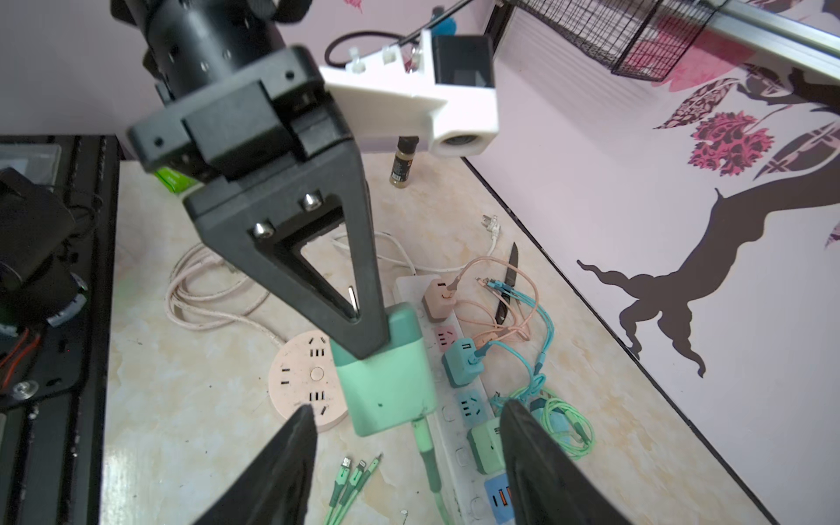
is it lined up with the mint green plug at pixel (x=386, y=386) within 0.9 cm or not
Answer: no
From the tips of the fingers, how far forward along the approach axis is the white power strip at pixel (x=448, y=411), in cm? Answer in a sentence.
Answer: Looking down the gripper's axis, the fingertips are behind the white power strip at pixel (x=448, y=411) by 17.1 cm.
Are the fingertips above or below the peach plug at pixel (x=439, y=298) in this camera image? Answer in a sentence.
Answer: In the camera image, the fingertips are below the peach plug at pixel (x=439, y=298).
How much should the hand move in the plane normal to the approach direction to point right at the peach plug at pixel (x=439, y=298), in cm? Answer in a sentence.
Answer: Move the gripper 3.7 cm to the right and 13.8 cm down.
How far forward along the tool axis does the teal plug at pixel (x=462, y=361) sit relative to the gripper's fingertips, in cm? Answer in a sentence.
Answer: Along the gripper's pointing direction, the teal plug at pixel (x=462, y=361) lies ahead of the fingertips by 19.4 cm.
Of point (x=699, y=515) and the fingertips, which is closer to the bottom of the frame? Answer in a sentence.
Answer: Point (x=699, y=515) is nearer the bottom of the frame than the fingertips.
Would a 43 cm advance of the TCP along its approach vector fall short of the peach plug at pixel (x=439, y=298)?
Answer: no
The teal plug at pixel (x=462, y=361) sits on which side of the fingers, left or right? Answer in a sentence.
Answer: Horizontally, the teal plug at pixel (x=462, y=361) is offset from the gripper to the right.
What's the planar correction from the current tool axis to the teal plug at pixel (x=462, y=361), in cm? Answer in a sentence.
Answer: Move the gripper 6.0 cm to the right and 17.2 cm down.
